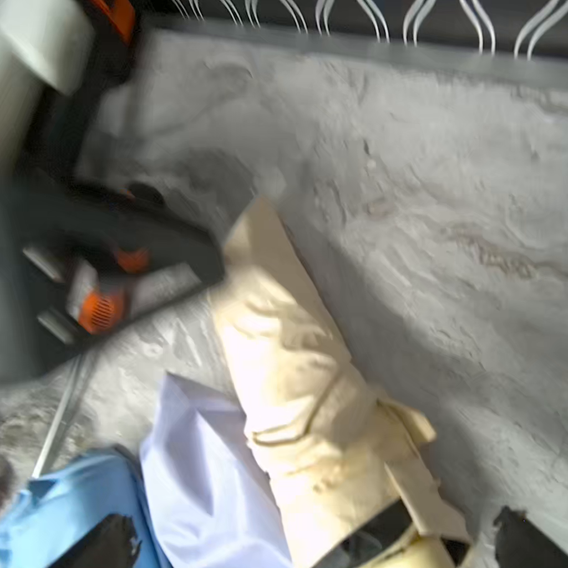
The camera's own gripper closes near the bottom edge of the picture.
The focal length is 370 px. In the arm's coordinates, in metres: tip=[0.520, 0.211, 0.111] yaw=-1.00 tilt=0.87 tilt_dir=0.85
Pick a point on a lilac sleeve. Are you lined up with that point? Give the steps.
Lilac sleeve: at (214, 488)
Spot straight below the gripper: (354, 518)
Gap right in the image: about -0.071 m
Gap up in the image: about 0.008 m
Image right, in the arm's axes = (cos(yaw), sin(yaw)) = (cos(-1.00), sin(-1.00)) = (0.540, -0.841)
Image up, in the arm's axes = (-sin(yaw), cos(yaw)) = (0.841, 0.540)
Move = gap right * image right + gap up * image up = -0.071 * (0.540, -0.841) + 0.008 * (0.841, 0.540) = (-0.032, 0.064) m
New position = tip + move = (0.520, 0.211) + (-0.032, 0.064) = (0.488, 0.275) m
Length of the move = sqrt((-0.032)^2 + 0.064^2) = 0.072 m
Lined up (within 0.02 m)? 0.072 >= 0.02, so no
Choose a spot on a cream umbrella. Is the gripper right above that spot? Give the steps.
Cream umbrella: at (305, 401)
Spot straight below the gripper: (354, 518)
Gap right in the image: about -0.020 m
Gap up in the image: about 0.041 m
Image right, in the arm's axes = (cos(yaw), sin(yaw)) = (cos(-1.00), sin(-1.00)) = (0.540, -0.841)
Image up, in the arm's axes = (-sin(yaw), cos(yaw)) = (0.841, 0.540)
Move = gap right * image right + gap up * image up = -0.020 * (0.540, -0.841) + 0.041 * (0.841, 0.540) = (0.024, 0.039) m
New position = tip + move = (0.520, 0.211) + (0.024, 0.039) = (0.544, 0.250) m
Length of the move = sqrt(0.024^2 + 0.039^2) = 0.046 m
Lined up (within 0.02 m)? 0.046 >= 0.02, so no
